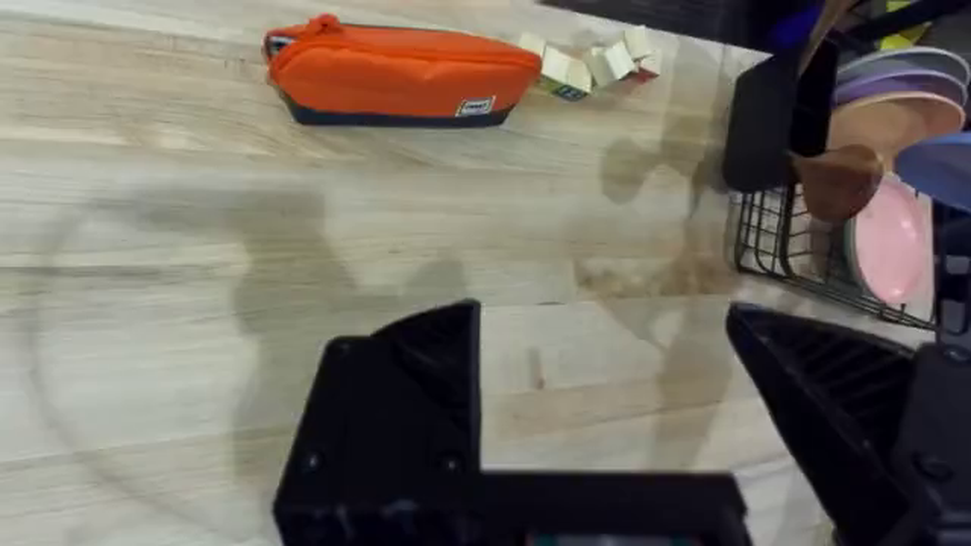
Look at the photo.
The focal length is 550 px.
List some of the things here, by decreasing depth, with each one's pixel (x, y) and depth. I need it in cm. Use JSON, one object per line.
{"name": "pink plate", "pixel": [891, 241], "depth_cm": 80.3}
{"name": "orange plate", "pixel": [888, 125], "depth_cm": 68.5}
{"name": "purple plate", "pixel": [945, 85], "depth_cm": 61.3}
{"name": "small wooden block", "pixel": [648, 67], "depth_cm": 60.9}
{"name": "black utensil holder", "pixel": [776, 111], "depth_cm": 58.7}
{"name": "black wire dish rack", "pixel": [777, 111], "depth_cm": 58.4}
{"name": "small wooden block", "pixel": [636, 40], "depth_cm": 56.7}
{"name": "small wooden block", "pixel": [565, 76], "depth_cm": 56.5}
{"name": "small wooden block", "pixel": [533, 43], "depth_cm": 55.5}
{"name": "small wooden block", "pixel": [610, 64], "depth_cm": 55.4}
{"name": "wooden spoon", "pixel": [838, 184], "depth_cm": 47.9}
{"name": "orange pencil case", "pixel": [325, 70], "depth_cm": 41.7}

